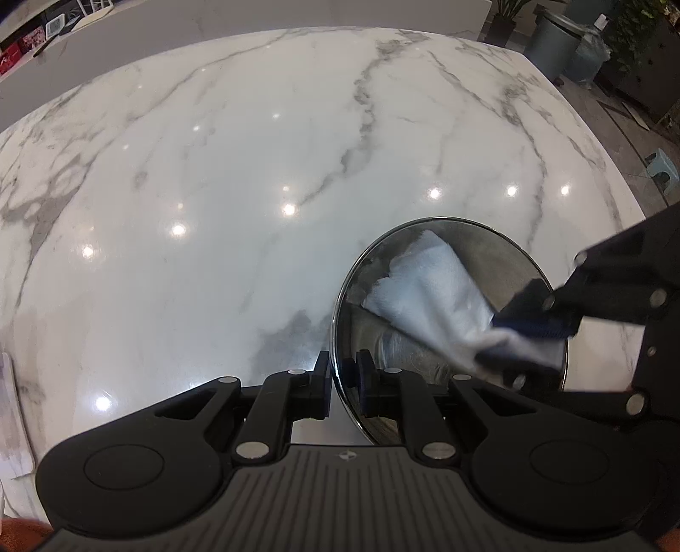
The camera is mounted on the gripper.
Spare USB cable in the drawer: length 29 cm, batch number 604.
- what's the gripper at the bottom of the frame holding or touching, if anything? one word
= Bowl
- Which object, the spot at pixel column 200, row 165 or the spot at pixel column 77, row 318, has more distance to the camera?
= spot at pixel column 200, row 165
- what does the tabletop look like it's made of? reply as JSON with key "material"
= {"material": "marble"}
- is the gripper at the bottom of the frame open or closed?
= It's nearly closed, with only a narrow gap between the jaws.
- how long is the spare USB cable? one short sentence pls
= The spare USB cable is 29 cm long.
